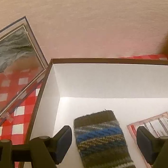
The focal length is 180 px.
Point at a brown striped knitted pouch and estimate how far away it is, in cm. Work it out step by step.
Pixel: (104, 144)
Edges: (79, 154), (125, 139)
Size in the image = sqrt((125 - 79)**2 + (154 - 139)**2) = 48 px
Physical size ~ 9.4 cm
Distance = focal length * physical size / size in the image = 180 * 9.4 / 48 = 35.2 cm
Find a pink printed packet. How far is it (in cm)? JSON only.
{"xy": [157, 129], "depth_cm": 37.5}
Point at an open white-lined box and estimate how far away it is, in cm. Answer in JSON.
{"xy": [124, 82], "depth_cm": 40.3}
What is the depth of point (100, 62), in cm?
36.5
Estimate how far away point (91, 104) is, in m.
0.426
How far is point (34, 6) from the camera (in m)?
0.409
